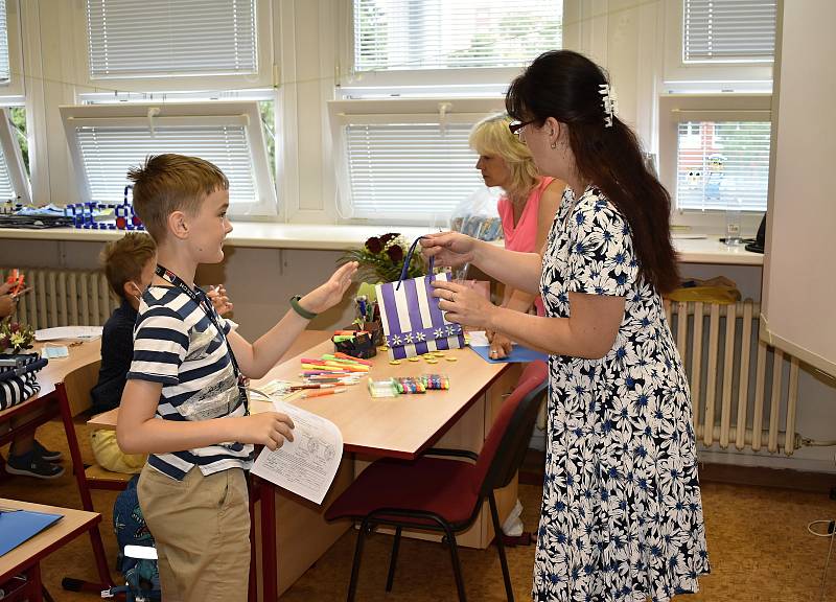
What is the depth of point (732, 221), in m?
3.947
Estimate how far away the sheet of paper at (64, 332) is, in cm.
357.4
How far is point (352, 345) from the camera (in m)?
2.988
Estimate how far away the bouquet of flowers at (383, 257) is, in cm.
318.8
